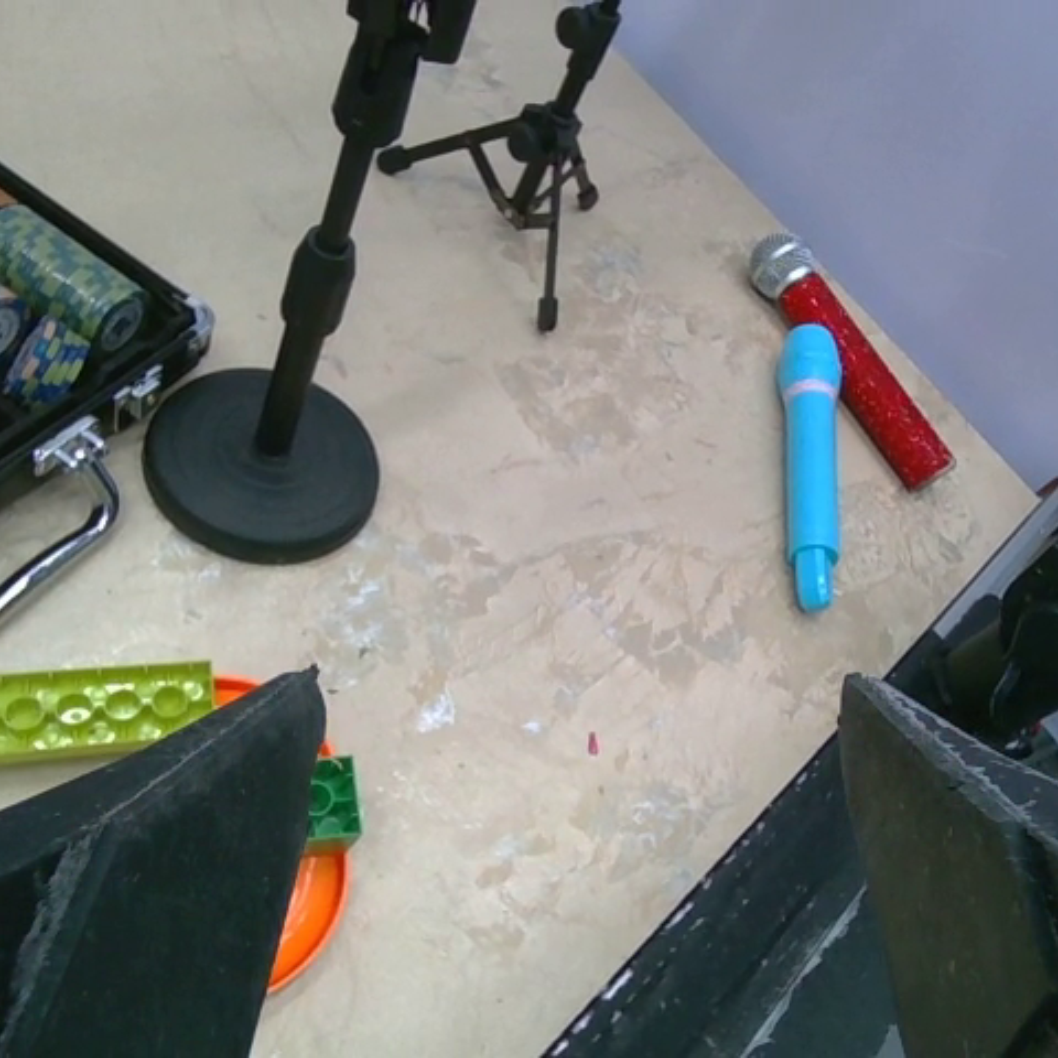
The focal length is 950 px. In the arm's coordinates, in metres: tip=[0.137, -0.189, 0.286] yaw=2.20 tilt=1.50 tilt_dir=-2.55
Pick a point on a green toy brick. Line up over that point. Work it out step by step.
Green toy brick: pixel (16, 717)
Going straight down, the gripper lands at: (280, 1017)
Offset right in the image ≈ -0.117 m
Offset up in the image ≈ 0.086 m
Image right, in the arm's axes = (cos(yaw), sin(yaw)) = (cos(2.20), sin(2.20)) = (-0.589, 0.808)
Image up, in the arm's axes = (-sin(yaw), cos(yaw)) = (-0.808, -0.589)
Move = offset right × image right + offset up × image up = -0.117 × (-0.589, 0.808) + 0.086 × (-0.808, -0.589) = (-0.001, -0.145) m
Goal = tip + move = (0.137, -0.189) + (-0.001, -0.145) = (0.136, -0.334) m
Length of the move = √((-0.001)² + (-0.145)²) = 0.145 m
Lined up to begin with (within 0.02 m)? 0.145 ≥ 0.02, so no
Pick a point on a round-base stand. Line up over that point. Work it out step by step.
Round-base stand: pixel (270, 508)
Going straight down, the gripper lands at: (280, 1017)
Offset right in the image ≈ -0.053 m
Offset up in the image ≈ 0.209 m
Image right, in the arm's axes = (cos(yaw), sin(yaw)) = (cos(2.20), sin(2.20)) = (-0.589, 0.808)
Image up, in the arm's axes = (-sin(yaw), cos(yaw)) = (-0.808, -0.589)
Move = offset right × image right + offset up × image up = -0.053 × (-0.589, 0.808) + 0.209 × (-0.808, -0.589) = (-0.138, -0.166) m
Goal = tip + move = (0.137, -0.189) + (-0.138, -0.166) = (-0.001, -0.355) m
Length of the move = √((-0.138)² + (-0.166)²) = 0.216 m
Lined up to begin with (within 0.02 m)? 0.216 ≥ 0.02, so no
